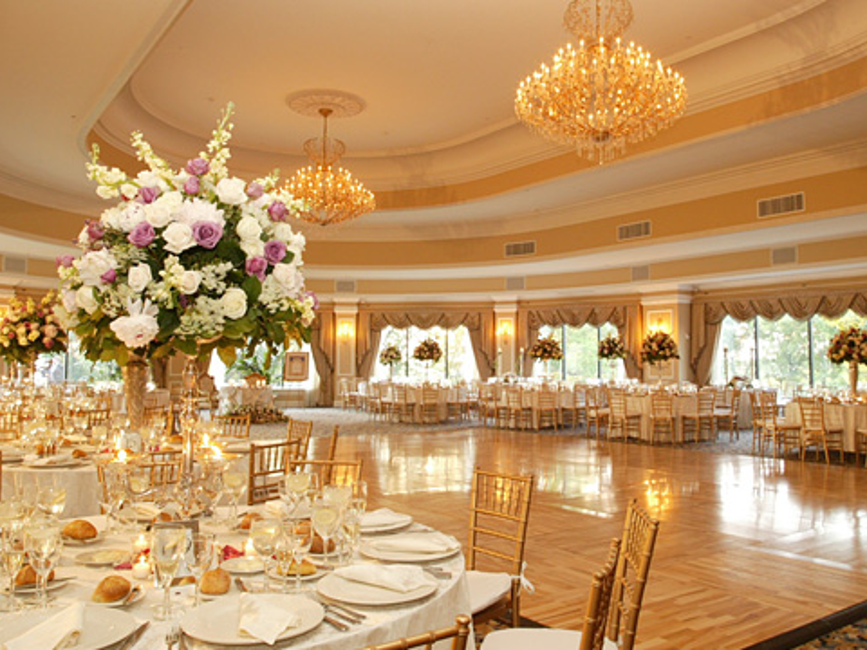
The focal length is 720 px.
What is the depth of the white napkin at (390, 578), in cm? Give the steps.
Endpoints: (334, 574), (435, 580)
Actual size ≈ 30.0 cm
Size in the image = sqrt((435 - 334)^2 + (580 - 574)^2) = 101 px
Distance = focal length * actual size / size in the image = 720 * 30.0 / 101 = 213.9 cm
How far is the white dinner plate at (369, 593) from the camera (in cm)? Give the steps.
Endpoints: (314, 587), (435, 593)
Actual size ≈ 34.3 cm
Size in the image = sqrt((435 - 314)^2 + (593 - 587)^2) = 121 px
Distance = focal length * actual size / size in the image = 720 * 34.3 / 121 = 204.1 cm
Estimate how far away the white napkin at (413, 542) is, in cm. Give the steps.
Endpoints: (367, 544), (460, 544)
Actual size ≈ 32.5 cm
Size in the image = 460 - 367 = 93 px
Distance = focal length * actual size / size in the image = 720 * 32.5 / 93 = 251.6 cm
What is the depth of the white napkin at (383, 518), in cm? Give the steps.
Endpoints: (361, 518), (412, 517)
Actual size ≈ 20.3 cm
Size in the image = sqrt((412 - 361)^2 + (518 - 517)^2) = 51 px
Distance = focal length * actual size / size in the image = 720 * 20.3 / 51 = 286.6 cm
